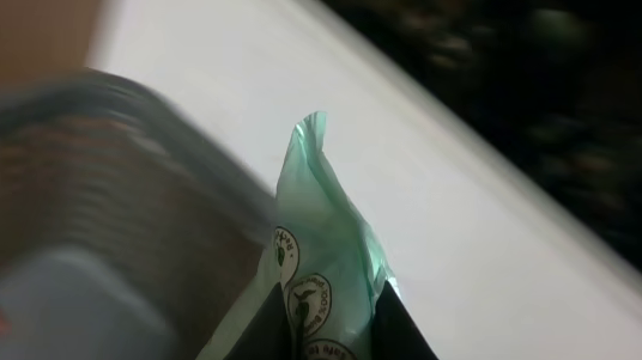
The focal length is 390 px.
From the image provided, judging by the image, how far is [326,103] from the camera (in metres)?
0.52

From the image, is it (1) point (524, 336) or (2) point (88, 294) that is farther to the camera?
(1) point (524, 336)

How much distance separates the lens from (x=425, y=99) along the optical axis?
1.605 ft

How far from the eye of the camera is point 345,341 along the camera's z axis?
0.07 meters

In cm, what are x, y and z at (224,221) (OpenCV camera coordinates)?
(-10.1, 4.4, 40.9)

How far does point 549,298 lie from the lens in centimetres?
52.6

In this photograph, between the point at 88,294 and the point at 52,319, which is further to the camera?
the point at 88,294

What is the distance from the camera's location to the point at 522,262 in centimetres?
51.6

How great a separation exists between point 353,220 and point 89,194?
0.45 m

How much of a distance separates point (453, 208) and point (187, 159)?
340mm

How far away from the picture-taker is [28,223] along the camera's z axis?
0.41 m

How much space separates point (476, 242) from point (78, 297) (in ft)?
1.66

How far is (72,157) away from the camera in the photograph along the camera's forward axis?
0.40 m

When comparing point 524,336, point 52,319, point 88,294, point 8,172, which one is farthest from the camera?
point 524,336

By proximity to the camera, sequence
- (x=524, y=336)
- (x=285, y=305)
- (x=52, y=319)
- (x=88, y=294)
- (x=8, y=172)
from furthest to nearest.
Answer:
(x=524, y=336)
(x=88, y=294)
(x=52, y=319)
(x=8, y=172)
(x=285, y=305)

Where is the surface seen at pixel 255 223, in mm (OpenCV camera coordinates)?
(-66, 43, 397)

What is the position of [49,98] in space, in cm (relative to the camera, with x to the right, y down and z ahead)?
(-23.5, -7.1, 33.2)

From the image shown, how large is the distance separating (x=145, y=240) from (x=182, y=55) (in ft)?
0.91

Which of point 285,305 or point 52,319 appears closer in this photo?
point 285,305

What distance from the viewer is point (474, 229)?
519 millimetres

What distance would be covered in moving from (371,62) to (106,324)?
1.481 feet

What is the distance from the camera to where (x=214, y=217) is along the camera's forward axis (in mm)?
412

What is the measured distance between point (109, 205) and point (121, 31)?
0.981 ft
